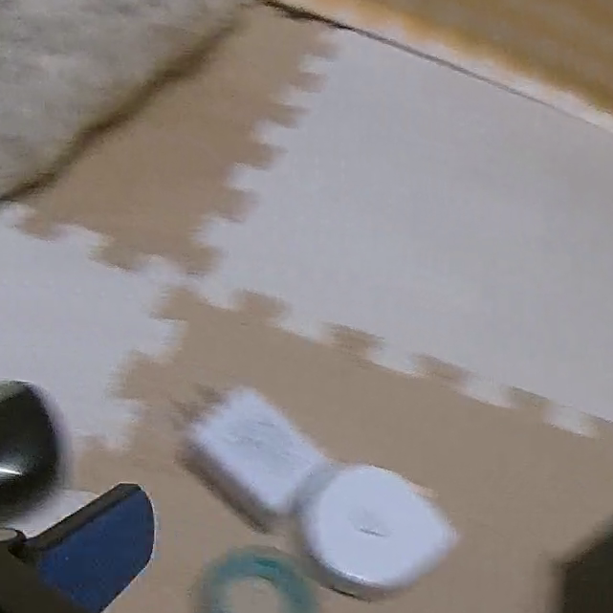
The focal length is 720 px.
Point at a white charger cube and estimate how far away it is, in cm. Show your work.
Location: (259, 462)
Edges: (221, 490), (289, 422)
Size in pixels = sqrt((289 - 221)**2 + (490 - 422)**2) = 96 px
True size ~ 3.8 cm
Distance from the camera = focal length * true size / size in pixels = 720 * 3.8 / 96 = 28.5 cm
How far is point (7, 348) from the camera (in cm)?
28.3
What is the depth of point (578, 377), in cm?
37.5
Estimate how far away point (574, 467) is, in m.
0.337
